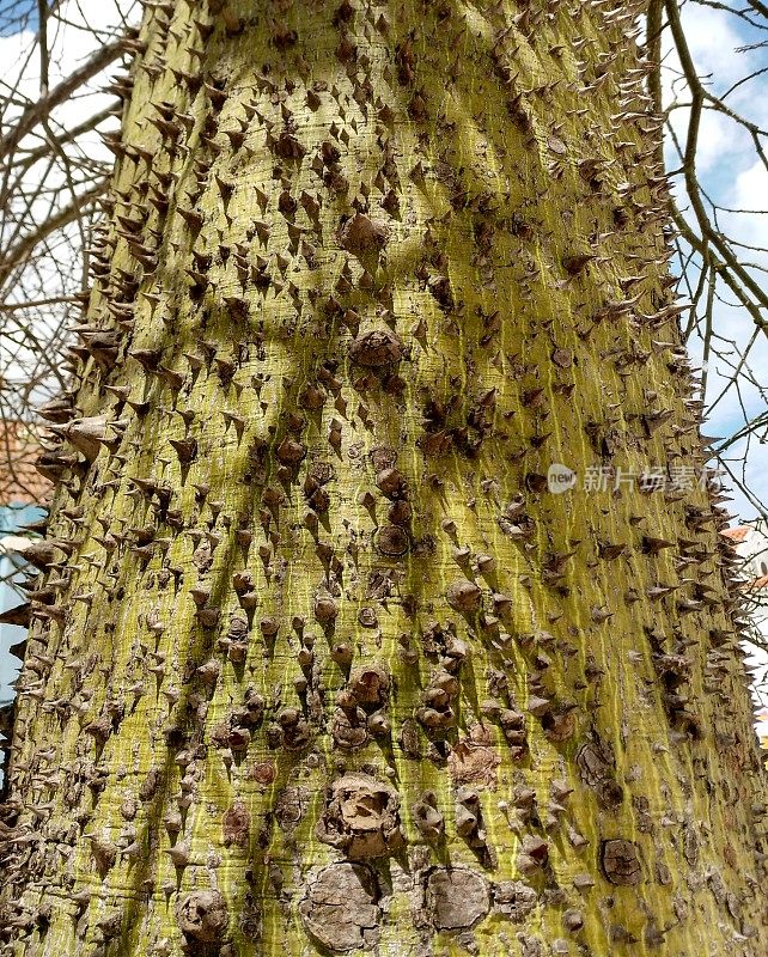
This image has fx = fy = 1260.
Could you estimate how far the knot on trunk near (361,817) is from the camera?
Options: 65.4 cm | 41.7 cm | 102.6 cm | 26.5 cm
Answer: 102.6 cm
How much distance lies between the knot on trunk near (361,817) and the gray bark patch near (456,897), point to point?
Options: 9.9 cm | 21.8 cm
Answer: 9.9 cm
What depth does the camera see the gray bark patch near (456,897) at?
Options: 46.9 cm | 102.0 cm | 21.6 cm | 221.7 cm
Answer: 102.0 cm
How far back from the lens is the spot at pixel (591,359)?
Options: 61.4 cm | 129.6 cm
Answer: 129.6 cm
